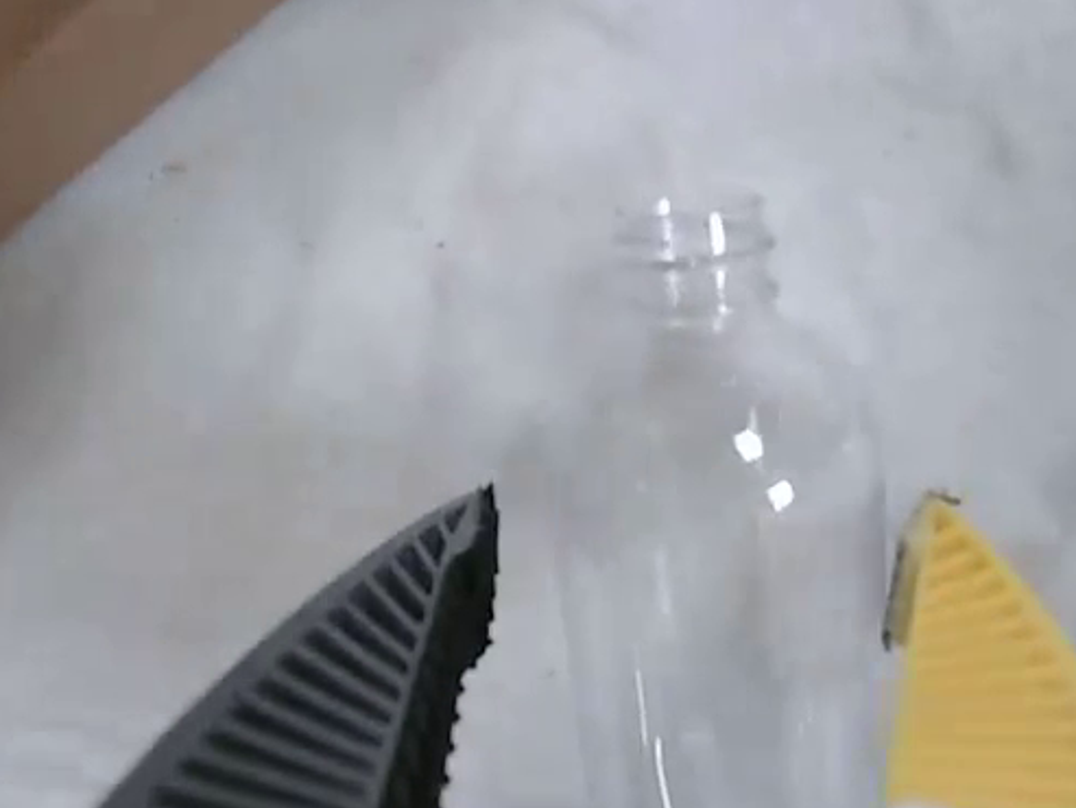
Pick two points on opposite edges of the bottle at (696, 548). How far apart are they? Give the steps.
Physical size ≈ 5.0 cm
Edges: (557, 565), (882, 527)
Apparent size = √((882 - 557)² + (565 - 527)²) = 327 px
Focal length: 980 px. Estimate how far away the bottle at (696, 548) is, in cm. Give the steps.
Distance from the camera = focal length · physical size / apparent size = 980 · 5.0 / 327 = 15.0 cm
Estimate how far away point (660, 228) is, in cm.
14.0
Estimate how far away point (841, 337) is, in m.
0.143
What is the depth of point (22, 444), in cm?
14.5
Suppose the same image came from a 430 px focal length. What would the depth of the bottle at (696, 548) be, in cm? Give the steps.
Distance from the camera = focal length · physical size / apparent size = 430 · 5.0 / 327 = 6.6 cm
